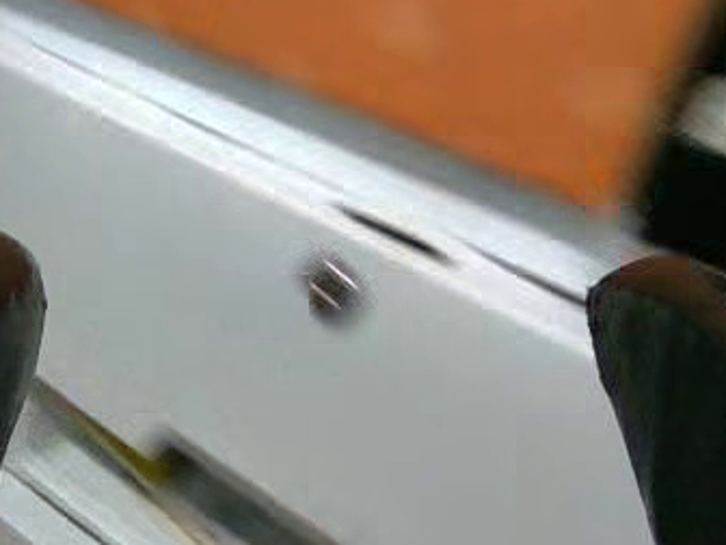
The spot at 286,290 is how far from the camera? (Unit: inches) 11.8 inches
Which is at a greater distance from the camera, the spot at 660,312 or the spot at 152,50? the spot at 152,50
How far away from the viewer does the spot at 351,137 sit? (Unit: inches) 11.2 inches
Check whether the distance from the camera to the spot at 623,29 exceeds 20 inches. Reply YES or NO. NO
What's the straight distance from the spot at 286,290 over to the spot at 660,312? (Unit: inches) 8.5 inches
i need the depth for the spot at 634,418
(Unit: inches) 3.8 inches
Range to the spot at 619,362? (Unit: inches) 3.9 inches
